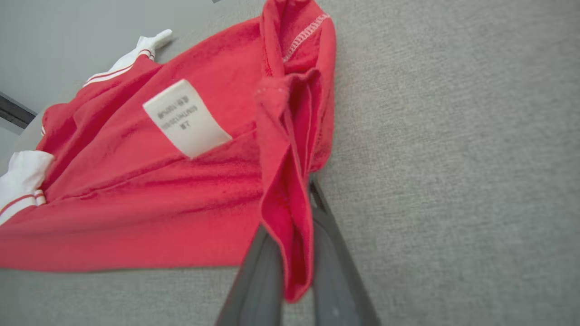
Seen from the camera, the surface at column 455, row 154 lies at a depth of 105 mm.
Seen from the camera, the surface at column 54, row 304 lies at a depth of 166 mm.
Seen from the camera, the surface at column 224, row 246 lies at a depth of 124 mm.
